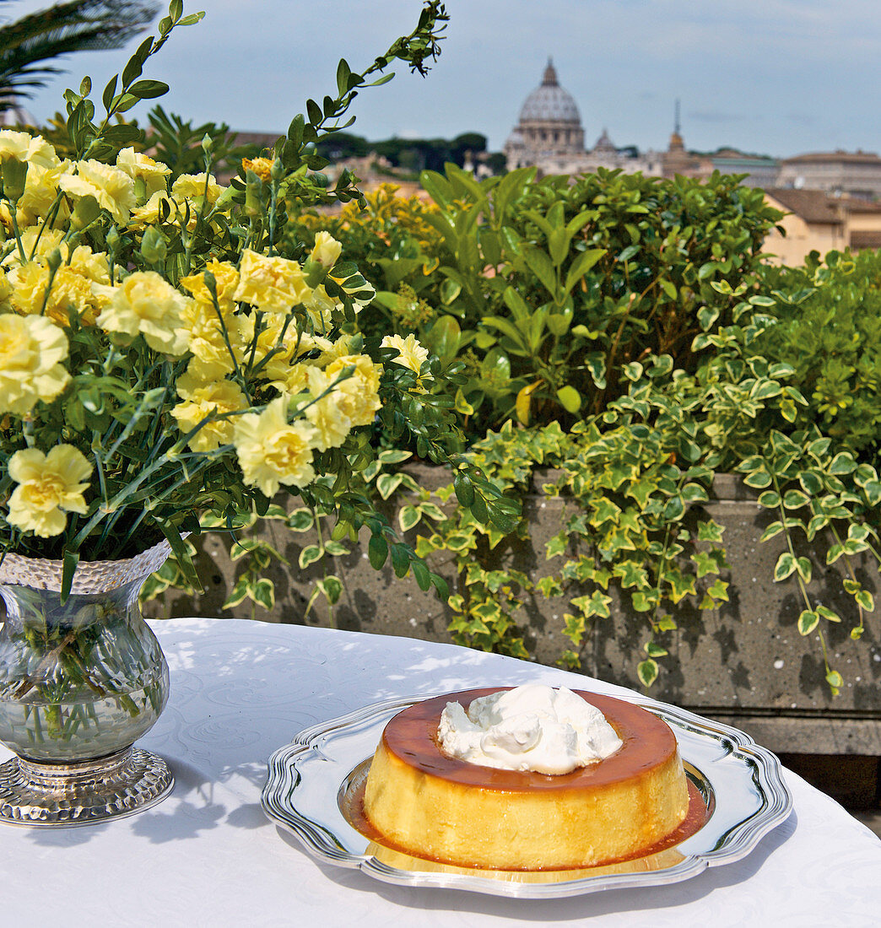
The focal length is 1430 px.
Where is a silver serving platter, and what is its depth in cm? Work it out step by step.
Pixel: (354, 744)
Endpoints: (261, 800), (788, 811)
Apparent size = √((788 − 261)² + (811 − 800)²) = 527 px
Actual size ≈ 38.7 cm
Depth = focal length × actual size / apparent size = 1430 × 38.7 / 527 = 105.0 cm
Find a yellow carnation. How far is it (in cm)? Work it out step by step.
Pixel: (274, 448)
Endpoints: (259, 414), (289, 485)
Apparent size = √((289 − 259)² + (485 − 414)²) = 77 px
Actual size ≈ 5.0 cm
Depth = focal length × actual size / apparent size = 1430 × 5.0 / 77 = 92.9 cm
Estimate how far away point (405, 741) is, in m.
1.051
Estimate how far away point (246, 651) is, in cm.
139.9
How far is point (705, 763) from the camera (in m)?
1.117
